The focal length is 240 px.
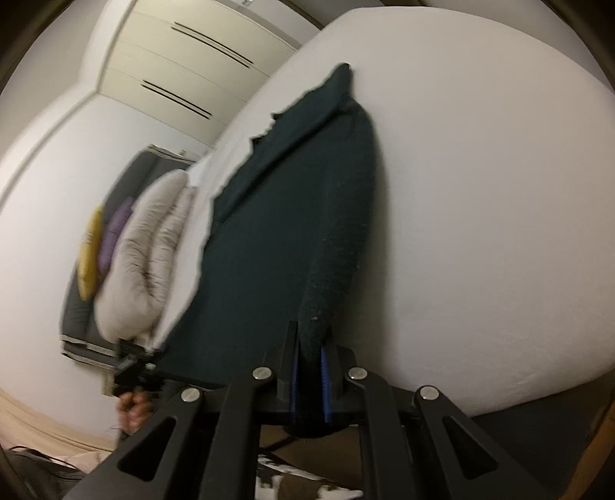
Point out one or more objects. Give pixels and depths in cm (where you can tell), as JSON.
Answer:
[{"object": "pale rumpled duvet", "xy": [146, 249], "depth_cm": 87.3}, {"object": "dark green garment", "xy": [292, 215]}]

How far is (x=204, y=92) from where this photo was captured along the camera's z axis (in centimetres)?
195.1

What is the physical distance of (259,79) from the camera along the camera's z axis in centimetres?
191.7

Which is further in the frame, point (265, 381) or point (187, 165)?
point (187, 165)

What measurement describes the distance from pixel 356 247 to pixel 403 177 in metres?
0.07

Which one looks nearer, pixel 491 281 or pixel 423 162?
pixel 491 281

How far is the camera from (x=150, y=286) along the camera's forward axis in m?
0.81

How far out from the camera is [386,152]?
0.19 m

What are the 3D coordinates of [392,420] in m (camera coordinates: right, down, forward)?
(0.023, 0.045, 0.055)

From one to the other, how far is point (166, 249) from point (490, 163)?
1.13 meters

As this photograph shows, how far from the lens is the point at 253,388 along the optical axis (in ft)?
0.23

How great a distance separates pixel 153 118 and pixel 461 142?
343.1 cm

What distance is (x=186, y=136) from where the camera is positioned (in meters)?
2.42

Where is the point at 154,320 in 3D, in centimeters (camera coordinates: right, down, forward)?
(-63.9, 22.1, 78.4)

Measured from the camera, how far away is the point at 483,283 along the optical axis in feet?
0.33

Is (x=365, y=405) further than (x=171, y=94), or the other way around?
(x=171, y=94)

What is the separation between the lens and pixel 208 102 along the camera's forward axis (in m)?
2.07

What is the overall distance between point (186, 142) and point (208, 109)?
52.3 cm
